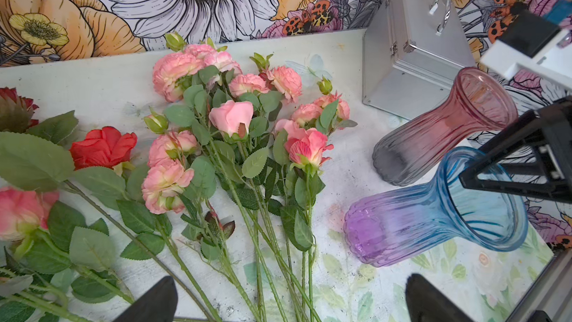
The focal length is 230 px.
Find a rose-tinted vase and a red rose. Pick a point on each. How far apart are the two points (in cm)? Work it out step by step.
Rose-tinted vase: at (460, 121), depth ≈ 32.7 cm
Red rose: at (105, 147), depth ≈ 31.5 cm
Offset in the image plane ≈ 48.8 cm
Depth offset = 32.7 - 31.5 = 1.2 cm
Total distance = √(offset in the image plane² + depth offset²) = √(48.8² + 1.2²) = 48.8 cm
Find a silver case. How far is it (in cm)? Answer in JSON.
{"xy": [414, 60], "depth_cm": 45.2}
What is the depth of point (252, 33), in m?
0.57
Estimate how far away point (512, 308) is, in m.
0.44
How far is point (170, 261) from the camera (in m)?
0.32
